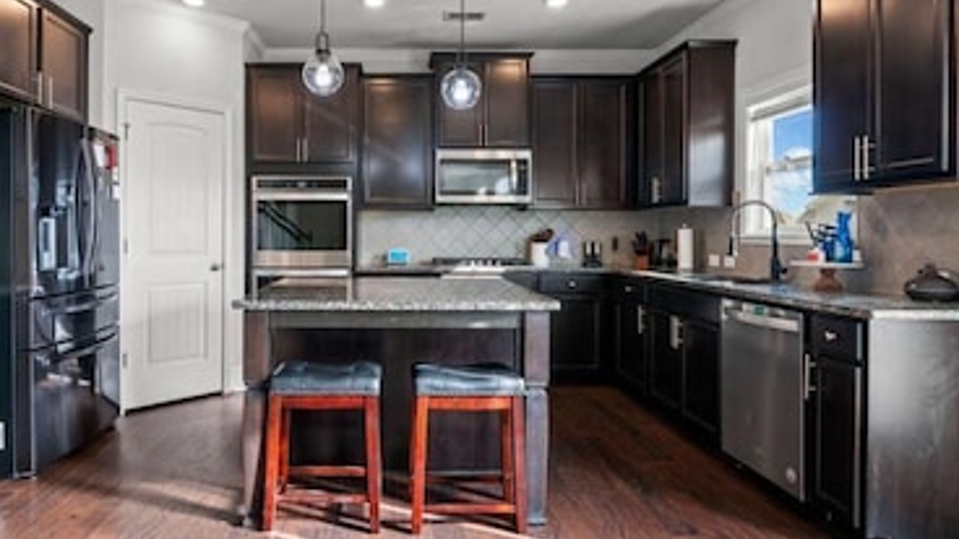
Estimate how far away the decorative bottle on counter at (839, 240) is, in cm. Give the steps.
Opposite edges: (842, 209), (842, 264)
Physical size ≈ 25.6 cm
Apparent size = 264 - 209 = 55 px
Focal length ≈ 740 px
Distance = focal length × physical size / apparent size = 740 × 25.6 / 55 = 344.4 cm
